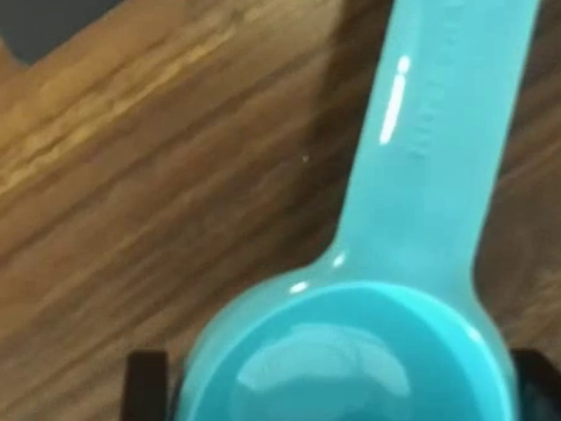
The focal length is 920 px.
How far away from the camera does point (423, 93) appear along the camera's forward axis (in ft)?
0.554

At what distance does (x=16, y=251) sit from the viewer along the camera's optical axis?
0.214 meters

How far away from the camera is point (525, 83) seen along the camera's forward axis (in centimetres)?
21.1

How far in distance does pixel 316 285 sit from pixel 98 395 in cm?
8.4

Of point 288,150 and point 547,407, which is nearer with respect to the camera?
point 547,407

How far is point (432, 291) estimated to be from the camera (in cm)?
16.2

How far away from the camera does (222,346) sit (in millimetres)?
158

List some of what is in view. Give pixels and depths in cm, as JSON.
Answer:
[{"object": "measuring cup", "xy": [416, 216], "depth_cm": 16.4}]

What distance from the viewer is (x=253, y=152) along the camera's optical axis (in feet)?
0.695

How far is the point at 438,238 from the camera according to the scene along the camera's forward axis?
16.3 centimetres

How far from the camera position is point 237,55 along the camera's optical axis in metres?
0.209

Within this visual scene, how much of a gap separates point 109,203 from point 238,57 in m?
0.045

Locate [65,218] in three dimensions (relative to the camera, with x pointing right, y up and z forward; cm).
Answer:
(-5.1, -0.2, 21.3)

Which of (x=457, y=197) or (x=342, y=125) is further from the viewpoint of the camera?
(x=342, y=125)

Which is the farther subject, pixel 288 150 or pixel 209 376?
pixel 288 150

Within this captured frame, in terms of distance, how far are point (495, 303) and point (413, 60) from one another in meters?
0.072

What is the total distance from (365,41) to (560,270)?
0.222 ft

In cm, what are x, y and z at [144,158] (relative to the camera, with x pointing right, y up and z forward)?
(-3.2, 1.2, 21.1)
